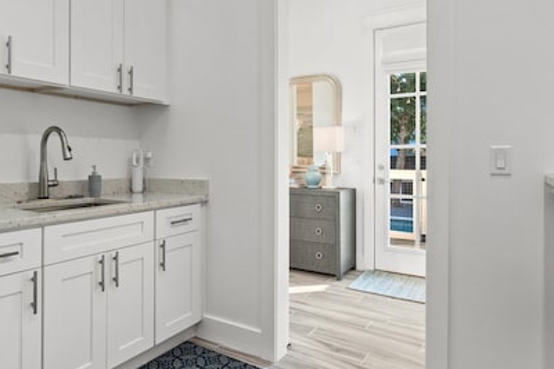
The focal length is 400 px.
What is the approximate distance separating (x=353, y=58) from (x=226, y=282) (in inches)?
104

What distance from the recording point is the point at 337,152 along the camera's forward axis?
13.4 ft

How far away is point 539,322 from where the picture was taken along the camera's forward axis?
1575 millimetres

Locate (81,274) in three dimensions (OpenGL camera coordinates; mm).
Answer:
(-842, -381, -1686)

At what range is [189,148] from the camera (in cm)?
244

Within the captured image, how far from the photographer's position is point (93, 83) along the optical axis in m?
2.05

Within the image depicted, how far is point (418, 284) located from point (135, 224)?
103 inches

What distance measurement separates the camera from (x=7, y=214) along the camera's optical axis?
155 centimetres

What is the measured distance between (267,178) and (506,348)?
4.16 ft

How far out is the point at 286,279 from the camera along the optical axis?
2266mm

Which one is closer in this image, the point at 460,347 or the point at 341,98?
the point at 460,347

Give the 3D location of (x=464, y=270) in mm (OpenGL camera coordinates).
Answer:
(765, -346, -1692)

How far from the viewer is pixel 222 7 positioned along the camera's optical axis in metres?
2.25

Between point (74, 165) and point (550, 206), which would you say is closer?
point (550, 206)

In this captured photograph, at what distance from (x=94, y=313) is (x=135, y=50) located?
1.45m

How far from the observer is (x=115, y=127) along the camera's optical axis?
2.55 m

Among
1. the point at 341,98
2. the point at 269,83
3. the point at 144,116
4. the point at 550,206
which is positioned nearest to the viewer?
the point at 550,206

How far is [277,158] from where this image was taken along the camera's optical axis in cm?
215

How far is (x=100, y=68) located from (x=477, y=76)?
6.03 feet

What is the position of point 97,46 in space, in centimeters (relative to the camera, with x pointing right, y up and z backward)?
(-97, 75, -205)

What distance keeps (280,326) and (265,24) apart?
166cm

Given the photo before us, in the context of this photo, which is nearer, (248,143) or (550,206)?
(550,206)

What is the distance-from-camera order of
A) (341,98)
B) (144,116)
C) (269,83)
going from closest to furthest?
(269,83)
(144,116)
(341,98)
